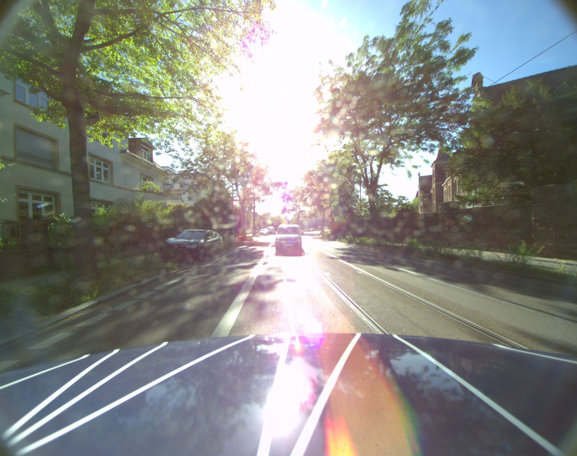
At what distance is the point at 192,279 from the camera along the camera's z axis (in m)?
7.29

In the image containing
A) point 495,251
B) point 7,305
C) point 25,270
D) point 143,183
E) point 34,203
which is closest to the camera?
point 7,305

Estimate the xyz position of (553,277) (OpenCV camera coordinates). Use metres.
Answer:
(7.31, 1.37, 5.65)

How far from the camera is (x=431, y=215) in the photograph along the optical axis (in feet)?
46.1

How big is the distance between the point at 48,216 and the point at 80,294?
11.9 meters

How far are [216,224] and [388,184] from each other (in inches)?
1370

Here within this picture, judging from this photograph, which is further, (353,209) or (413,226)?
(353,209)

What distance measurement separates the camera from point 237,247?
19211 millimetres

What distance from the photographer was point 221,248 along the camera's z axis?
1335 cm

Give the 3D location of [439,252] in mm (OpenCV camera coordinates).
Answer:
(6533, 1079, 8897)

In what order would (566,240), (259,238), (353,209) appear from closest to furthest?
(566,240) < (259,238) < (353,209)

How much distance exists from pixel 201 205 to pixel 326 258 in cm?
2259

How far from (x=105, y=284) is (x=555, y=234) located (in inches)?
594

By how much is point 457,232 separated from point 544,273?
6713 mm

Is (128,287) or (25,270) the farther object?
(25,270)

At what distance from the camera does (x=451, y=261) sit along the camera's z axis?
8.35m

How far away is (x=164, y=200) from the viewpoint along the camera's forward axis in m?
21.5

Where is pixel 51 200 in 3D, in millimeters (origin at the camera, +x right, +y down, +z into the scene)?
(-14195, -1649, 12398)

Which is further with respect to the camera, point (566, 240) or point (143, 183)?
point (143, 183)

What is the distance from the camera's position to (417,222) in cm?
1546

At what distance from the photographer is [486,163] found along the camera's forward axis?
13.0 metres

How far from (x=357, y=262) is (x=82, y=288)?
9734 millimetres

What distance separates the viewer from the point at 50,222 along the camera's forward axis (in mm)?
11673
